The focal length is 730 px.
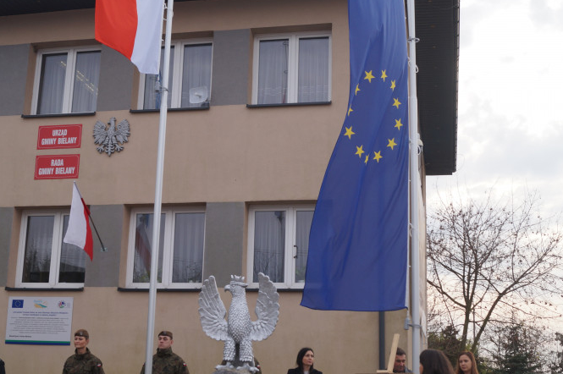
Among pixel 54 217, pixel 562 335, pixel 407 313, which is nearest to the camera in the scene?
pixel 407 313

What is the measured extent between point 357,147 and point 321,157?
159 inches

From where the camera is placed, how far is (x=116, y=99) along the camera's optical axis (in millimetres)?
13174

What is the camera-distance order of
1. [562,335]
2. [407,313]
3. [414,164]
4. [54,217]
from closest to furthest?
[414,164]
[407,313]
[54,217]
[562,335]

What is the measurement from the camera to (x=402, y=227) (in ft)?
24.8

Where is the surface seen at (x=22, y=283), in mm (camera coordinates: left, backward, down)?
(4615, -12959, 1711)

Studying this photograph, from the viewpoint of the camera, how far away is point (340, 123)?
39.7 ft

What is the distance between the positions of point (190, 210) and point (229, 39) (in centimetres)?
311

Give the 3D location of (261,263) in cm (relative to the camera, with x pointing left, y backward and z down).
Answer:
(34, -1217, 128)

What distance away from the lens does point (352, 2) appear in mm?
8437

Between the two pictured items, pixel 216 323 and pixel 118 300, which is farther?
pixel 118 300

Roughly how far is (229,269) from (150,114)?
314 centimetres

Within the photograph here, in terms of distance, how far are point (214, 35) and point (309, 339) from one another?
561 centimetres

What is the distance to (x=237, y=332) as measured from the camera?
8217 millimetres

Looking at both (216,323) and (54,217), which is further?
(54,217)

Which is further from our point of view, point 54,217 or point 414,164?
point 54,217

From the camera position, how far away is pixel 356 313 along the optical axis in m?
11.2

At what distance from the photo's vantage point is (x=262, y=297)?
27.6ft

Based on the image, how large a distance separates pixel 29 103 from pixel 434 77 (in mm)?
8403

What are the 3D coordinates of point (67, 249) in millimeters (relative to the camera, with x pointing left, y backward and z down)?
(3796, -12925, 1103)

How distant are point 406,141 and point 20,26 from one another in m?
9.30

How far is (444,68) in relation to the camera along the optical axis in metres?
15.6

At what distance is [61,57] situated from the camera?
1421cm
